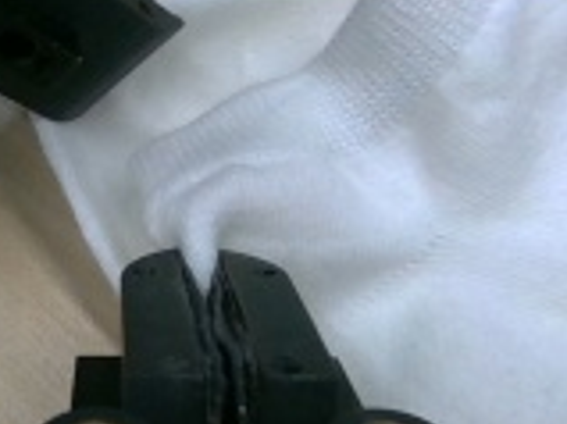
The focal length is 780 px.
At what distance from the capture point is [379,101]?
11.4cm

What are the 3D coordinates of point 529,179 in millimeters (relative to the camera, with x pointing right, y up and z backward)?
(35, 4, -123)

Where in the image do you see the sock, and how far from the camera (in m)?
(465,179), 0.121 m

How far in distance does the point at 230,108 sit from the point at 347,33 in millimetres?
26

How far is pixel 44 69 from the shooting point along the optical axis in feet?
0.353

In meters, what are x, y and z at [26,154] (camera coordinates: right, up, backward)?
(-0.045, 0.010, -0.131)

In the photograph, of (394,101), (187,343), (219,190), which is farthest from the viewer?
(394,101)

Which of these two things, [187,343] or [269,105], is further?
[269,105]

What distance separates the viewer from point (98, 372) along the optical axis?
0.079m

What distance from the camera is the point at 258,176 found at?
9.9 cm

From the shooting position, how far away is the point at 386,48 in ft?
0.387

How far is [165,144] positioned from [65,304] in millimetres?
35

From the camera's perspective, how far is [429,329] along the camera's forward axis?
97mm

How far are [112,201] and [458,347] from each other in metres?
0.050

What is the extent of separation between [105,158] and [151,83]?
1.4 centimetres

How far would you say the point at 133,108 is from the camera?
11.6 centimetres

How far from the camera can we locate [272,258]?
98mm
